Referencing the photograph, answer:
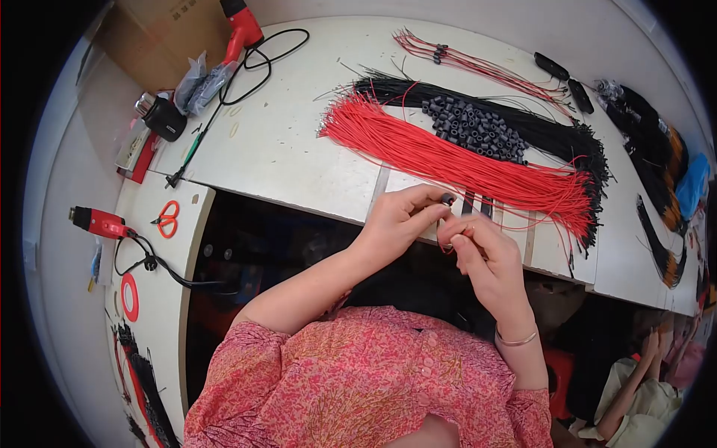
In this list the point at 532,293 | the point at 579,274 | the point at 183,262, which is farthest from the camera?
the point at 532,293

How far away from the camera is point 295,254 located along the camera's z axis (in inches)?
39.19

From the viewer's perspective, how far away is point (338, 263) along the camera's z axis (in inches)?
10.97

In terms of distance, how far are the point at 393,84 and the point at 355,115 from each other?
9.2cm

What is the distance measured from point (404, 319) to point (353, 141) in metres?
0.283

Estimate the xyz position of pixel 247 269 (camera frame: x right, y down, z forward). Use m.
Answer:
(-0.498, 0.147, 0.785)

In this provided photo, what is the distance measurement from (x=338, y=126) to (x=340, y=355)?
32.6 centimetres

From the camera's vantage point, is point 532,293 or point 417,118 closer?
point 417,118

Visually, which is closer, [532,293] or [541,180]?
[541,180]

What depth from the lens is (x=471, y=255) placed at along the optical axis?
21.0cm

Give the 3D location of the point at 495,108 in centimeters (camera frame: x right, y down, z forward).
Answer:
(21.4, -22.1, 32.5)

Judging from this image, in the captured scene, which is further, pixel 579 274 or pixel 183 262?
pixel 183 262

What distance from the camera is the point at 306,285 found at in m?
0.281

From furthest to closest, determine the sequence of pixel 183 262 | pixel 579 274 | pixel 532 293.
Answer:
pixel 532 293 > pixel 183 262 > pixel 579 274

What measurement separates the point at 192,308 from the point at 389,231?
2.755ft

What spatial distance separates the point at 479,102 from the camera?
0.332m

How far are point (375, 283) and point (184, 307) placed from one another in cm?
40.7

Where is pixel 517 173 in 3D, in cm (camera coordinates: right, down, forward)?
(22.0, -9.0, 29.8)

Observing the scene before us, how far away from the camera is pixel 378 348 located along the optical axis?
0.743 feet

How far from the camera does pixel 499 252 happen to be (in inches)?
7.78

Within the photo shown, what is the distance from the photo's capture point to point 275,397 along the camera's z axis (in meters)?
0.150

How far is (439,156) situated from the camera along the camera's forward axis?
12.47 inches

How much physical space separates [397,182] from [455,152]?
0.336ft
